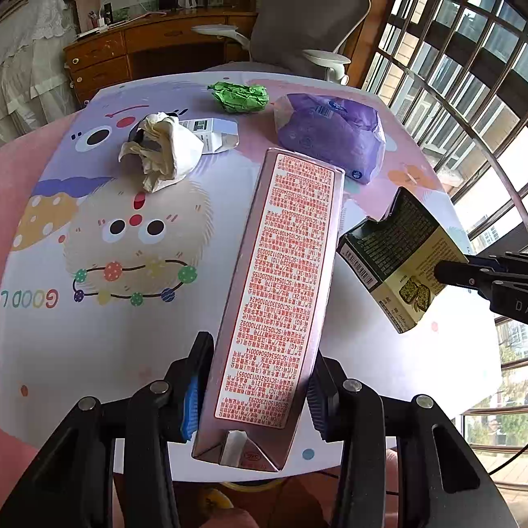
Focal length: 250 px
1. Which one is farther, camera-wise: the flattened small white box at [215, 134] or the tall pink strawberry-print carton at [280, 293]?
the flattened small white box
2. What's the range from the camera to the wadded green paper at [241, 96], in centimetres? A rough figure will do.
around 30 cm
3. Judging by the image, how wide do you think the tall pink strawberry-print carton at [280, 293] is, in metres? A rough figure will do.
around 0.04 m
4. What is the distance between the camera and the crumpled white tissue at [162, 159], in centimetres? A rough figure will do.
around 22 cm
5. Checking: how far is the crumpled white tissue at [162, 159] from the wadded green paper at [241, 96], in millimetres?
around 182 mm
